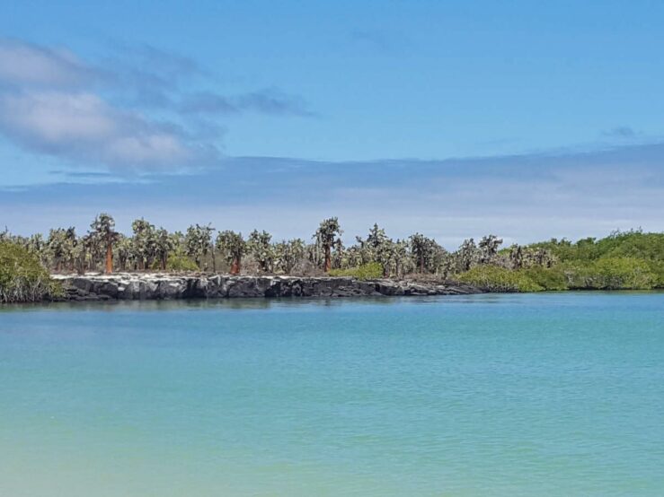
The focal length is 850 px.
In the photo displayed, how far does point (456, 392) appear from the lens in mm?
31766

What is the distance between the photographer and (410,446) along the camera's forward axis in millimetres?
22328

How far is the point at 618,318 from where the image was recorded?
78000mm

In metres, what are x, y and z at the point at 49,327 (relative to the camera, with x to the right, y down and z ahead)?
(-21.42, 6.04, 64.81)

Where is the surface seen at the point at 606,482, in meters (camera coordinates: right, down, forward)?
(6.06, 5.18, 18.88)

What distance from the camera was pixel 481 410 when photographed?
1091 inches

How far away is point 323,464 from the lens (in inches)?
804

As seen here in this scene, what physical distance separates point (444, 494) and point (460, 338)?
38614mm

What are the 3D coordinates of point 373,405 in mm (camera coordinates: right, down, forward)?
(1393, 5284, 28766)

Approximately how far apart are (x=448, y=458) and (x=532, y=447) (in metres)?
2.72

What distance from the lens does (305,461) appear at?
67.7ft

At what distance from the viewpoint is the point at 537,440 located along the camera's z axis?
23.0 m

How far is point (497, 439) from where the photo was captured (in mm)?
23250

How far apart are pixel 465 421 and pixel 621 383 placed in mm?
11525

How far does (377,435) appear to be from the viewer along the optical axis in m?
23.6

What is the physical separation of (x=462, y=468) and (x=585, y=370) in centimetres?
2093
